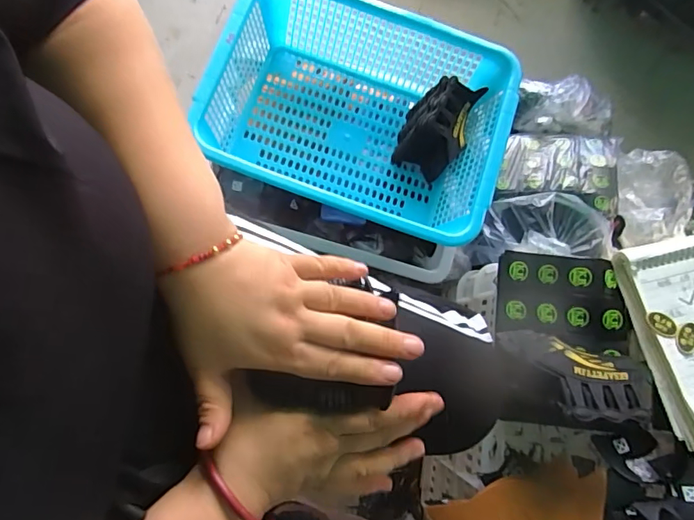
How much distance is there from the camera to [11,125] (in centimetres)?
16.2

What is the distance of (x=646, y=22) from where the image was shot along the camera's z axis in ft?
3.212

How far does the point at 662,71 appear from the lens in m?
0.979

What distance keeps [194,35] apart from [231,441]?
87.9 centimetres

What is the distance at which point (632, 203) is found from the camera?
0.802m

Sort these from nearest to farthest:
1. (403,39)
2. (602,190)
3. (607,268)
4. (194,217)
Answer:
1. (194,217)
2. (607,268)
3. (403,39)
4. (602,190)

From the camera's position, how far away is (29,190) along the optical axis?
0.553ft

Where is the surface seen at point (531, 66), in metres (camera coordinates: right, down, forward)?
(0.374, -0.399, 1.010)

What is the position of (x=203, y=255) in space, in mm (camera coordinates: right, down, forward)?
(-84, -3, 266)

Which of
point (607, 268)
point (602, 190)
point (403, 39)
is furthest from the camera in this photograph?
point (602, 190)

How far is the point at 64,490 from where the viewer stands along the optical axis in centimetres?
19.6

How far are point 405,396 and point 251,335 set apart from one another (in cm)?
11.3

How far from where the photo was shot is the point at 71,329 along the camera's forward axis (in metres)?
0.196

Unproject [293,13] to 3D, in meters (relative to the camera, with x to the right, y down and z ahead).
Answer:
(-0.078, -0.349, 0.661)

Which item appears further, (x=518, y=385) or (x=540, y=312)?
(x=540, y=312)

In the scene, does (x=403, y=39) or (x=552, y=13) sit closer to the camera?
(x=403, y=39)

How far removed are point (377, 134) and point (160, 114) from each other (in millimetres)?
475

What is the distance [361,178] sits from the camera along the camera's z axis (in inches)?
27.23

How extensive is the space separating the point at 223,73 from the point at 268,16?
148 millimetres

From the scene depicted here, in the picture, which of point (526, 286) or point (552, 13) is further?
point (552, 13)

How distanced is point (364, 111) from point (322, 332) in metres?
0.504

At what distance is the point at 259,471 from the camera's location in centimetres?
28.4

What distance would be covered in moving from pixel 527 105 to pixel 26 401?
832mm
